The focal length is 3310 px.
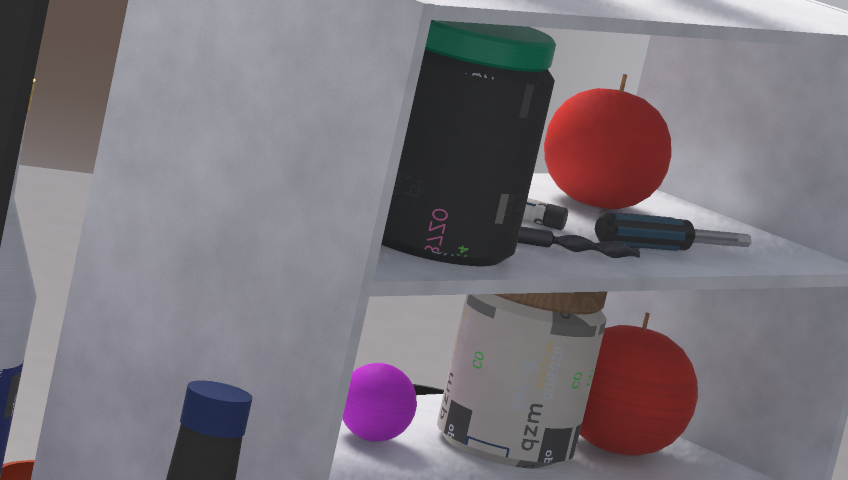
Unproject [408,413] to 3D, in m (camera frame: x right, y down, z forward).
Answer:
(-0.008, 0.094, 1.790)

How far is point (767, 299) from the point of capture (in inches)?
75.49

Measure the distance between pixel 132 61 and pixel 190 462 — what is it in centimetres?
26.6

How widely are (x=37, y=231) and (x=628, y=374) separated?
433.6cm

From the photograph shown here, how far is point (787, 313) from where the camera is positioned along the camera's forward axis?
1908mm

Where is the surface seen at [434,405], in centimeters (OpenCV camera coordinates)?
(0.6, 9.5, 190.8)

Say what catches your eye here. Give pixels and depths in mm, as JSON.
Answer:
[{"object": "jar", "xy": [471, 143], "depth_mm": 1623}]

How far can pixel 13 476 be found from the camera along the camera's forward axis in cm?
200.7

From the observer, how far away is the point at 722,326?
1940 mm

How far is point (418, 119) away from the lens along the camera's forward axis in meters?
1.626

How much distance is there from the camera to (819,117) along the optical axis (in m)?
1.892

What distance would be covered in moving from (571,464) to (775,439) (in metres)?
0.138

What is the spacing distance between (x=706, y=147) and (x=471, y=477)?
11.27 inches

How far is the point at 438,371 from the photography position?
5.747 meters

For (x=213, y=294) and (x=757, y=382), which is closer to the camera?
(x=213, y=294)

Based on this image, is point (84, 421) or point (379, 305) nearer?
point (84, 421)

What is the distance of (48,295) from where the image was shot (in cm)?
566.5
